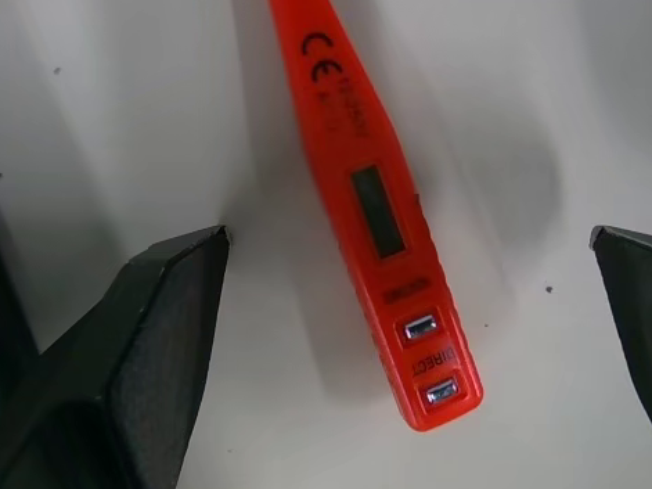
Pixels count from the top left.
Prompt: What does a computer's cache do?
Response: stores data for quick access

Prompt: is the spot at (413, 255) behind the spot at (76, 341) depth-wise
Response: Yes.

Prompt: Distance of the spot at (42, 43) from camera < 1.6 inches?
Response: No.

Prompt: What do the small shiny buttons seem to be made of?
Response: metal

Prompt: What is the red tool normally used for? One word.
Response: testing

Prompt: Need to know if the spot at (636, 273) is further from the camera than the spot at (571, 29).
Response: No.

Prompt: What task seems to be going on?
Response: picking up a tester pen

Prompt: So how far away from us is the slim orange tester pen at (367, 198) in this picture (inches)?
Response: ~3.8 inches.

